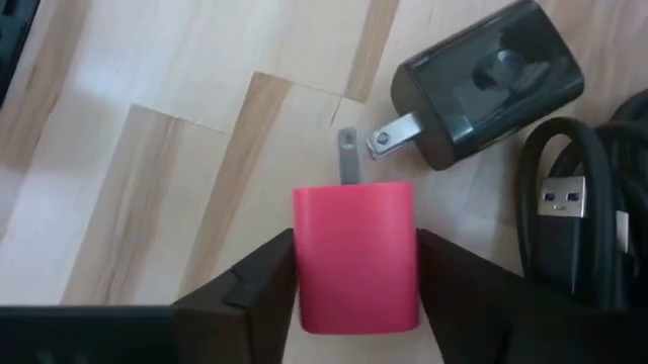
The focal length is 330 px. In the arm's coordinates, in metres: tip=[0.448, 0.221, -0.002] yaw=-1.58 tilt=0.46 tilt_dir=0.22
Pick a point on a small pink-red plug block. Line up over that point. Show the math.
Small pink-red plug block: pixel (353, 257)
Spot straight below the gripper: (356, 239)
Error right in the picture ≈ 0.000 m
Error up in the picture ≈ -0.003 m
Picture right, in the arm's axes = (cos(yaw), sin(yaw)) = (cos(-1.58), sin(-1.58)) = (-0.009, -1.000)
Picture up, in the arm's axes = (-sin(yaw), cos(yaw)) = (1.000, -0.009)
Move = error right × picture right + error up × picture up = 0.000 × (-0.009, -1.000) + (-0.003) × (1.000, -0.009) = (-0.003, 0.000) m
New position = tip + move = (0.448, 0.221) + (-0.003, 0.000) = (0.445, 0.221) m
Distance to move = √((-0.003)² + 0.000²) = 0.003 m
Lined up to begin with (within 0.02 m)? 0.003 < 0.02, so yes
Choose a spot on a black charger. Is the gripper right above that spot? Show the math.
Black charger: pixel (486, 86)
Spot straight below the gripper: (356, 239)
Error right in the picture ≈ 0.034 m
Error up in the picture ≈ 0.041 m
Picture right, in the arm's axes = (cos(yaw), sin(yaw)) = (cos(-1.58), sin(-1.58)) = (-0.009, -1.000)
Picture up, in the arm's axes = (-sin(yaw), cos(yaw)) = (1.000, -0.009)
Move = error right × picture right + error up × picture up = 0.034 × (-0.009, -1.000) + 0.041 × (1.000, -0.009) = (0.041, -0.034) m
New position = tip + move = (0.448, 0.221) + (0.041, -0.034) = (0.489, 0.187) m
Distance to move = √(0.041² + (-0.034)²) = 0.053 m
Lined up (within 0.02 m)? 0.053 ≥ 0.02, so no
